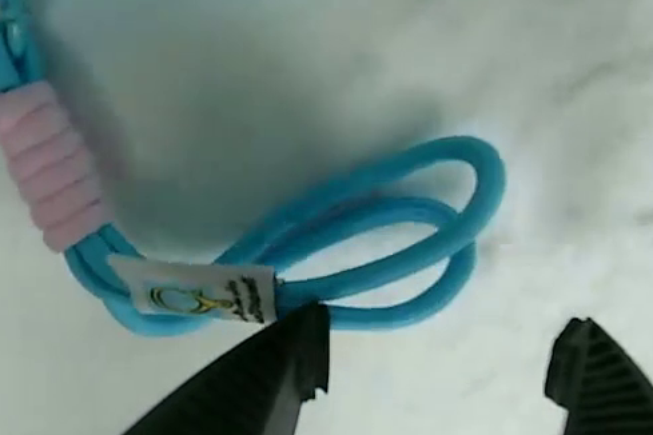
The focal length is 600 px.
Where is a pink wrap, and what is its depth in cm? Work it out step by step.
Location: (44, 170)
Endpoints: (14, 91), (86, 234)
Apparent size = sqrt((86 - 14)^2 + (234 - 91)^2) = 160 px
Actual size ≈ 3.2 cm
Depth = focal length * actual size / apparent size = 600 * 3.2 / 160 = 12.0 cm
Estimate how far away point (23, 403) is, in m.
0.16
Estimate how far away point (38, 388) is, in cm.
15.8
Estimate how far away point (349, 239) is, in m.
0.14
